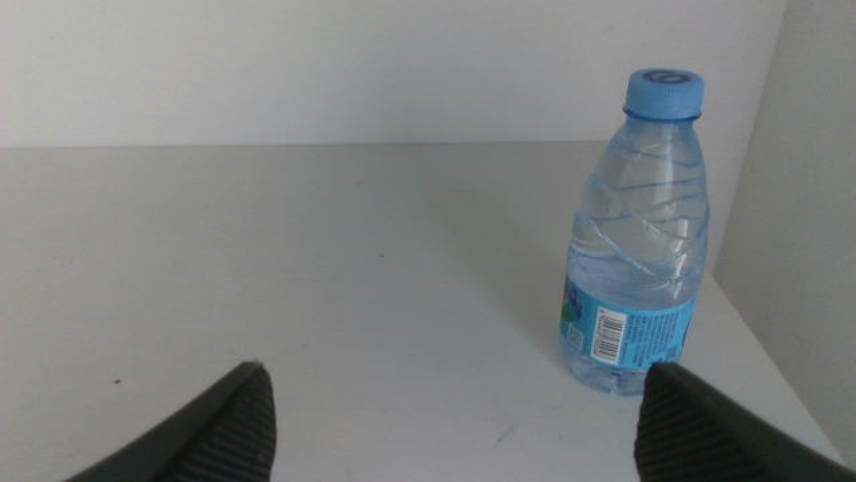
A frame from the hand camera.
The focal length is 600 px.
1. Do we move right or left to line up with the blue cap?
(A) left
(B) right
(B) right
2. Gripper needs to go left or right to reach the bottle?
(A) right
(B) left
(A) right
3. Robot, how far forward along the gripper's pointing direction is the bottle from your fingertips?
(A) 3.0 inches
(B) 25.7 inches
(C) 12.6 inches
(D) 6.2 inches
(D) 6.2 inches
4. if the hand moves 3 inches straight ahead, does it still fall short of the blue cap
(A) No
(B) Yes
(B) Yes
